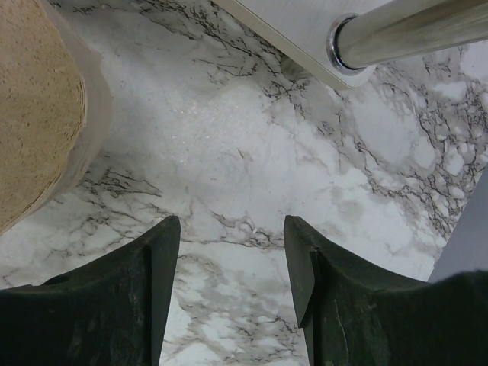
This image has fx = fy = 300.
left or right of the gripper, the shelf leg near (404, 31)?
For the shelf leg near (404, 31), it's right.
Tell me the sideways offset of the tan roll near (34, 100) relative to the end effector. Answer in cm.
5.6 cm to the left, roughly.
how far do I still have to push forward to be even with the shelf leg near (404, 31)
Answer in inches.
The shelf leg near (404, 31): 1.5 in.
